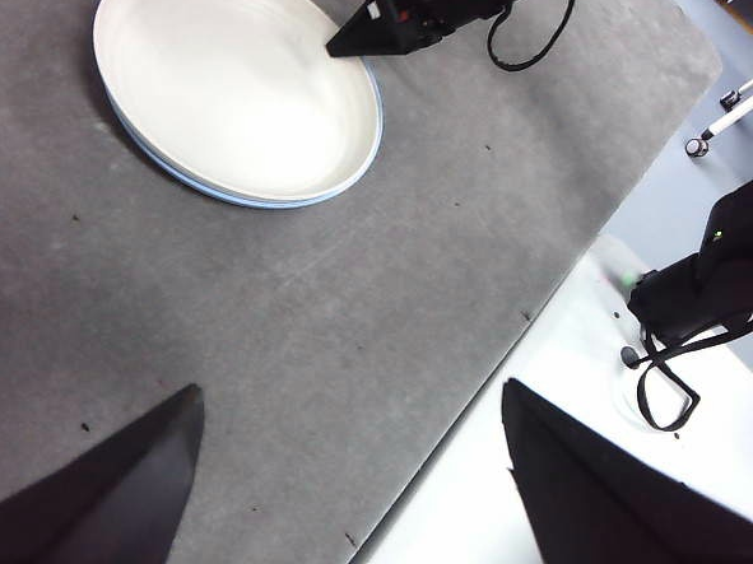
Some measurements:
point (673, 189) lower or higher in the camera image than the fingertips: higher
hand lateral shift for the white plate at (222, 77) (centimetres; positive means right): -9.9
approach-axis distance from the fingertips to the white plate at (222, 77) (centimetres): 34.6
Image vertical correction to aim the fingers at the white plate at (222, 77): up
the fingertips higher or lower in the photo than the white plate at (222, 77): lower
